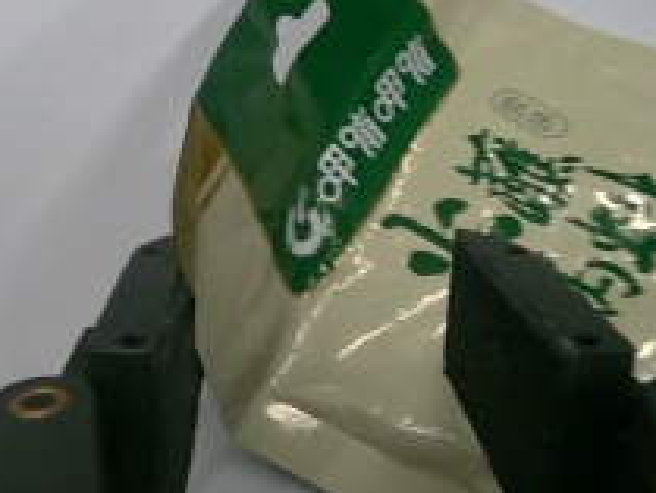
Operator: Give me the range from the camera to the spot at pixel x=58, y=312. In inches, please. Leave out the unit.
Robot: 5.1
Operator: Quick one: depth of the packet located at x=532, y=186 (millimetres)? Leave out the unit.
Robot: 145
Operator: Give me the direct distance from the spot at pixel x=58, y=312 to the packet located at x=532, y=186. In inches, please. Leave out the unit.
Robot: 3.9
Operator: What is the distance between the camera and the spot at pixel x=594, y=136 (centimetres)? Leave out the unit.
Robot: 15.2
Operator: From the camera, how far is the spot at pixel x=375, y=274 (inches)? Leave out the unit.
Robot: 5.3
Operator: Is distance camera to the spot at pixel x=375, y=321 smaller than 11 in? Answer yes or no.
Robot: yes
